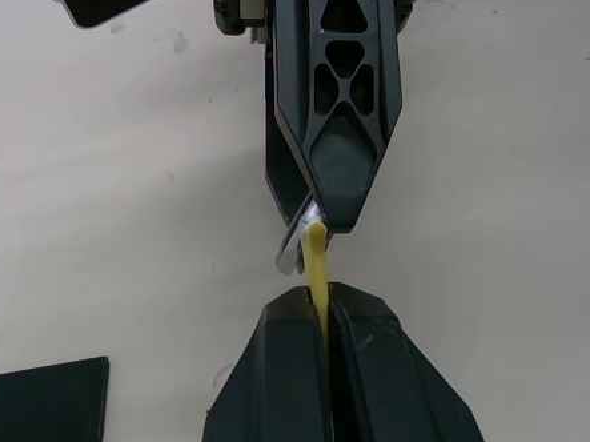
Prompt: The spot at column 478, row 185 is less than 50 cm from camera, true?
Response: Yes.

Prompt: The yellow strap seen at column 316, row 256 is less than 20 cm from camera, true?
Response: Yes.

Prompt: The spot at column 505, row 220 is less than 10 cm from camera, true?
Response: No.

